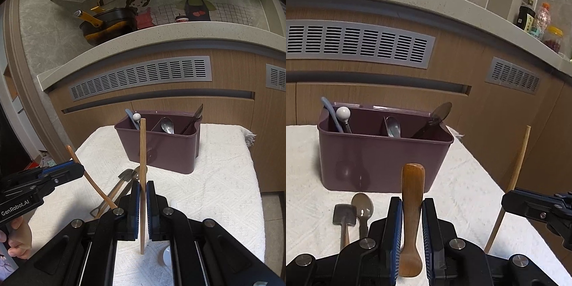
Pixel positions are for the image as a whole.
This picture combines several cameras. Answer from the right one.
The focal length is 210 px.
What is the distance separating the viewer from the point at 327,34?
0.319 meters

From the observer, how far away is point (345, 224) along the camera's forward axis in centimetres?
23.8

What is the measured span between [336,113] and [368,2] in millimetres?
233

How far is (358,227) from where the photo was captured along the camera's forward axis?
24.5cm

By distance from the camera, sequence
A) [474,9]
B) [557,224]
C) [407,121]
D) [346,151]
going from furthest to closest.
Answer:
[474,9], [407,121], [346,151], [557,224]

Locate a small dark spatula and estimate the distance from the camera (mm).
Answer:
[344, 217], 247 mm

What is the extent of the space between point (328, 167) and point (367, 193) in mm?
75

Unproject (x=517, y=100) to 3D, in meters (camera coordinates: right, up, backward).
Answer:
(0.315, 0.150, -0.678)

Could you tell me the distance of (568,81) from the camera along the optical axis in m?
0.648

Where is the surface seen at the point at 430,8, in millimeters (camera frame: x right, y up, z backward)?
(9, 272, -357)

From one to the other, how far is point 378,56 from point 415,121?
174 millimetres

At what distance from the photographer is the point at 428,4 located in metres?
0.349

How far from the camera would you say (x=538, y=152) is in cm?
79.5

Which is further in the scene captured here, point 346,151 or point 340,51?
point 340,51

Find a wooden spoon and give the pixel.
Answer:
(411, 190)

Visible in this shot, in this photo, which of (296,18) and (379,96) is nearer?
(296,18)

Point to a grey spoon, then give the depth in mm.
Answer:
(363,210), 268 mm

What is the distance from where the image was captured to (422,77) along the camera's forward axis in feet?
1.547

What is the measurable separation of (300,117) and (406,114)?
249 mm

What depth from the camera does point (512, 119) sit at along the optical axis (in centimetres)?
72.7
